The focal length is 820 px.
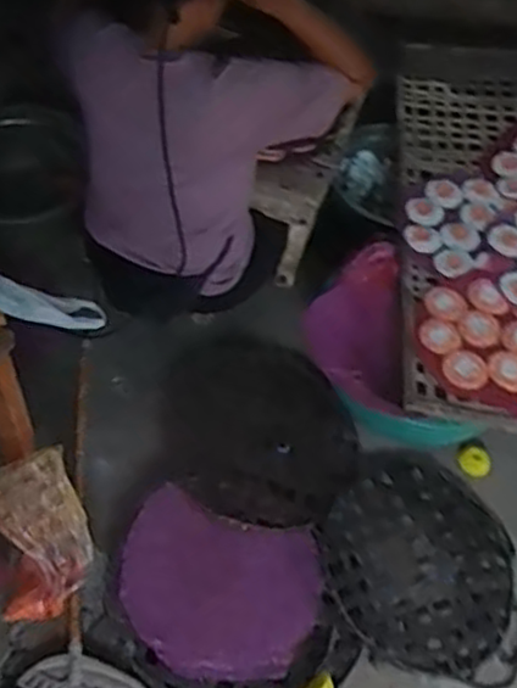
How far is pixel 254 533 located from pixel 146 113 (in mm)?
761

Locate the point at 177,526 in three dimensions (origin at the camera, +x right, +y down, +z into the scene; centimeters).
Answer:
(-14.5, 31.7, 148.2)

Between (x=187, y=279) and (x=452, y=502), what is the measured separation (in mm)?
643

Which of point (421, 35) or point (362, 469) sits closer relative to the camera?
point (362, 469)

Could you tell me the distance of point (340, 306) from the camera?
1.640 metres

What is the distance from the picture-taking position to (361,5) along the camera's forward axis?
209.1 cm

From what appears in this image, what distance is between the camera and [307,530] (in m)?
1.539

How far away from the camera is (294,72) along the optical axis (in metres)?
1.305

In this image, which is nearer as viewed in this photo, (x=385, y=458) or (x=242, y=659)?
(x=242, y=659)

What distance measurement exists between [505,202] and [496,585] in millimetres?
778

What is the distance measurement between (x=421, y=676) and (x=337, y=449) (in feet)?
1.318

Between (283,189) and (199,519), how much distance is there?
0.683 meters

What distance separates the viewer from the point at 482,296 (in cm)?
165.0

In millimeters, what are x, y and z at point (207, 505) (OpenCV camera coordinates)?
(-93, 288, 1519)

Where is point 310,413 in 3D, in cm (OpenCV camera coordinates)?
(10.0, 13.4, 166.4)

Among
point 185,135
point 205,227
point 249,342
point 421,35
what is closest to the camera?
point 185,135

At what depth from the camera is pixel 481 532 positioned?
1.567 m

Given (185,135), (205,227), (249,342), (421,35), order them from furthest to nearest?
1. (421,35)
2. (249,342)
3. (205,227)
4. (185,135)

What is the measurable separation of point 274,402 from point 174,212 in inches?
18.04

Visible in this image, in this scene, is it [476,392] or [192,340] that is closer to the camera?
[476,392]

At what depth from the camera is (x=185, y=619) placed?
1.392 m

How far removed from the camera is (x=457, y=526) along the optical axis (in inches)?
61.82

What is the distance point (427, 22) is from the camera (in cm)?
217.1
